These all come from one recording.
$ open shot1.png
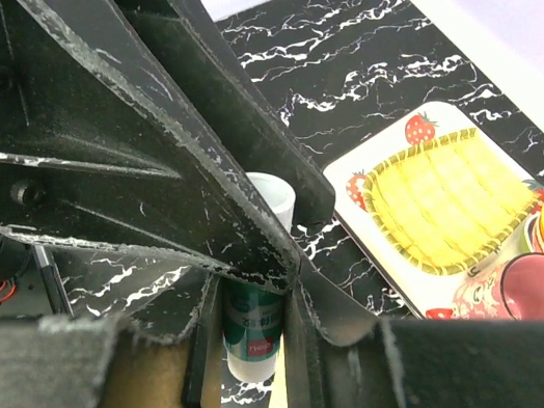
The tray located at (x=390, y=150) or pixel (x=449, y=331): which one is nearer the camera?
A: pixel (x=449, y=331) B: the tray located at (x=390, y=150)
A: pixel (x=449, y=331)
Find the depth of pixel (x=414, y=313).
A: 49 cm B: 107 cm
A: 49 cm
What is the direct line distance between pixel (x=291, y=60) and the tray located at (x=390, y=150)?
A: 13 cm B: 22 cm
B: 22 cm
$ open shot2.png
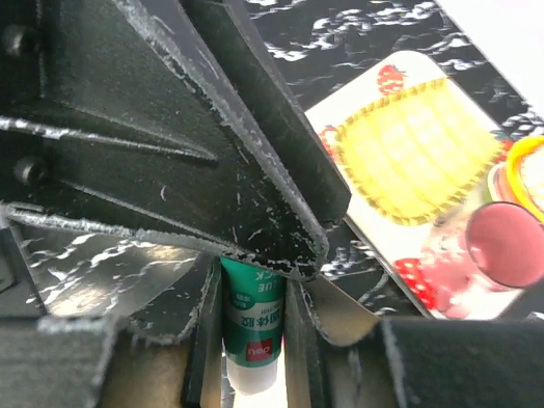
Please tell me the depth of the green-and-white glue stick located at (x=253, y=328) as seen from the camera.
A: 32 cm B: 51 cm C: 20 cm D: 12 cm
D: 12 cm
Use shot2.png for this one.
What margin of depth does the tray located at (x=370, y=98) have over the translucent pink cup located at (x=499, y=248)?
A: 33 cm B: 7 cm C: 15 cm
C: 15 cm
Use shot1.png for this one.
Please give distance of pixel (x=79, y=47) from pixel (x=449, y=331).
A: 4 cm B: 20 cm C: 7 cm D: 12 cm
C: 7 cm
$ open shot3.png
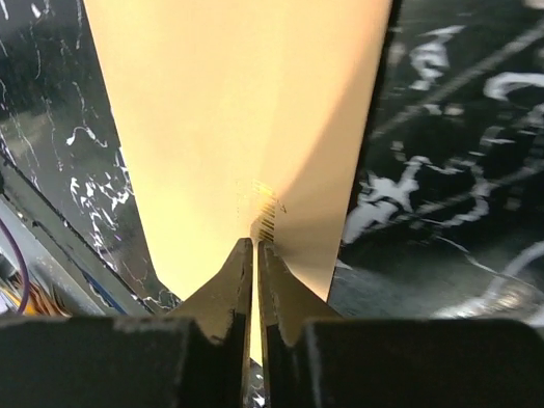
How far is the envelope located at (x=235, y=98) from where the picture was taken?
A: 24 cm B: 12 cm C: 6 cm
B: 12 cm
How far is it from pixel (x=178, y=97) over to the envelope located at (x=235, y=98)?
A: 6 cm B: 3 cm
B: 3 cm
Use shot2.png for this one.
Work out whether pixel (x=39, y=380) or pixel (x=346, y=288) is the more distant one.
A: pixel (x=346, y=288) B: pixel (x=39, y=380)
A: pixel (x=346, y=288)
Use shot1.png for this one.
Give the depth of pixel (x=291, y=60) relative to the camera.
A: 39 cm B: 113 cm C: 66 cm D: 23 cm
C: 66 cm
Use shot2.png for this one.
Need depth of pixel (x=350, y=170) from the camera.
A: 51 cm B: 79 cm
A: 51 cm
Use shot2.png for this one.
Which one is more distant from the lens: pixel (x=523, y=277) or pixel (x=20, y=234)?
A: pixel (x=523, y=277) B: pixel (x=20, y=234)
B: pixel (x=20, y=234)
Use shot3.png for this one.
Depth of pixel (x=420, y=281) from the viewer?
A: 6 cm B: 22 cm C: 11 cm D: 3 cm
C: 11 cm
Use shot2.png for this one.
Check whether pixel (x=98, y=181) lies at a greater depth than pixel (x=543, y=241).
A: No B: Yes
A: No
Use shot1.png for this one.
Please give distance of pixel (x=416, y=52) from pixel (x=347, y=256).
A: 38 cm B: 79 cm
A: 38 cm
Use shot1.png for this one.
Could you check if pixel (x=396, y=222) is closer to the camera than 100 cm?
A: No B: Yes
B: Yes
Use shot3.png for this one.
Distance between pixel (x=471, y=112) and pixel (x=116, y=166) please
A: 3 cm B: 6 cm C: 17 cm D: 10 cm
C: 17 cm
